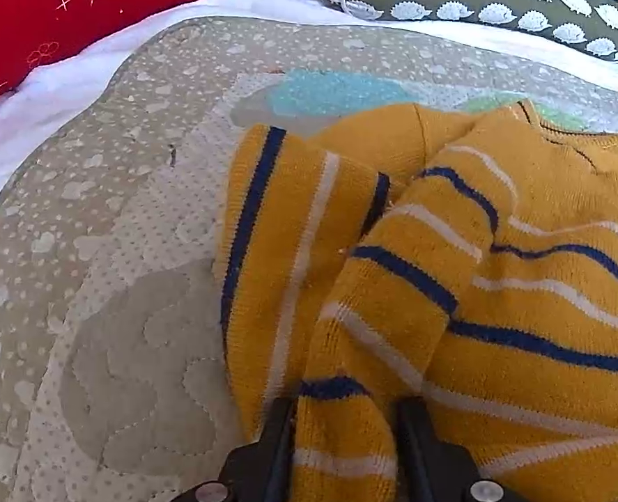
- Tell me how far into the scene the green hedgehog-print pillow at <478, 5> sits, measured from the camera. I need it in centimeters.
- About 38.6 centimeters.
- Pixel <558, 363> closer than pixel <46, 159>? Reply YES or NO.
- YES.
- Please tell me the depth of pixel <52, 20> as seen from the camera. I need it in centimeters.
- About 32.9 centimeters.
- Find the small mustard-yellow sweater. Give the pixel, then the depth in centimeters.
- <617, 289>, 11.3 centimeters
